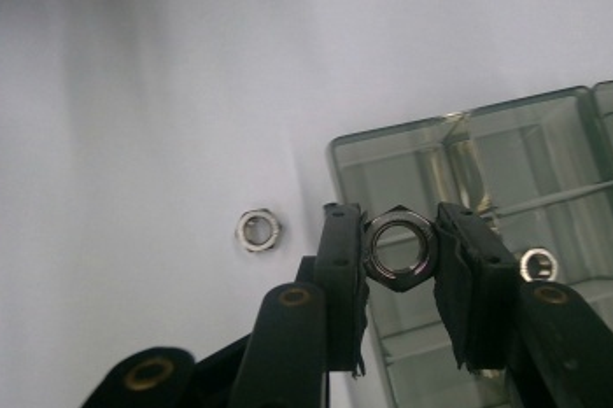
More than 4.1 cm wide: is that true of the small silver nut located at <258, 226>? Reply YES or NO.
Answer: NO
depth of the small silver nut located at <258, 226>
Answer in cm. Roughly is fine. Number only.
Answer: 20
